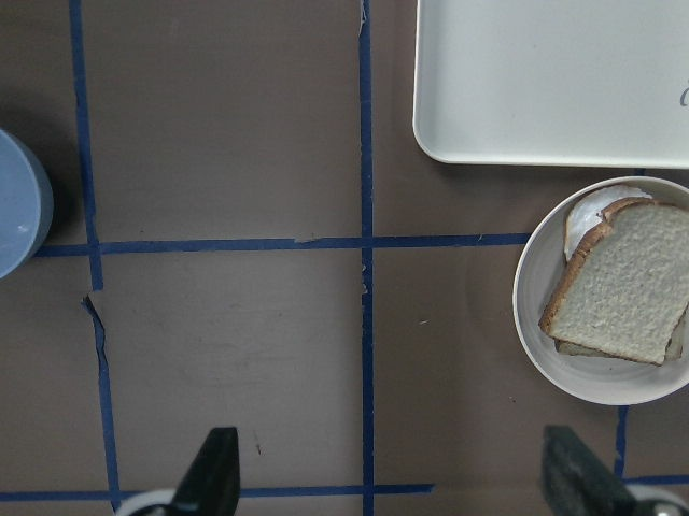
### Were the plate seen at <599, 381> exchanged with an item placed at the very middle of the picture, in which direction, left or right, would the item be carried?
Right

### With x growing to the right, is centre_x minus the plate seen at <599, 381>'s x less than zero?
Yes

